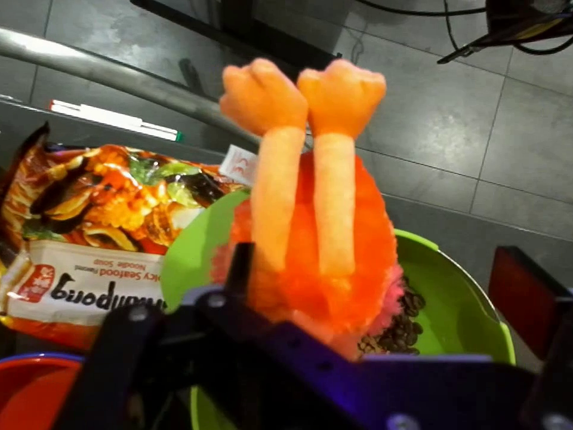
Checking: how far is point (397,118) from my camera right now?
[a] 747 millimeters
[b] 1260 millimeters
b
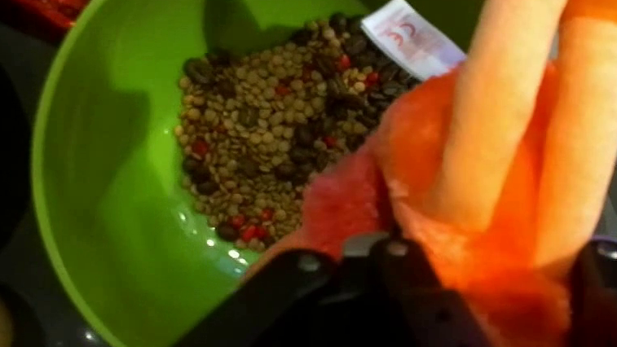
Checking: how far is point (72,283) from my camera right now?
[a] 111 millimeters
[b] 59 millimeters
[c] 210 millimeters
c
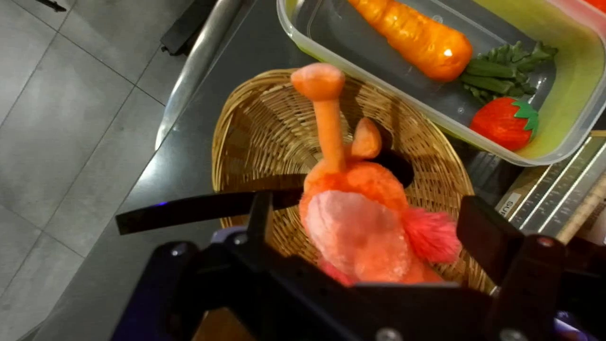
Checking: how far is point (251,90) from my camera right now?
[a] 82 millimeters
[b] 138 millimeters
[c] 231 millimeters
[d] 388 millimeters
c
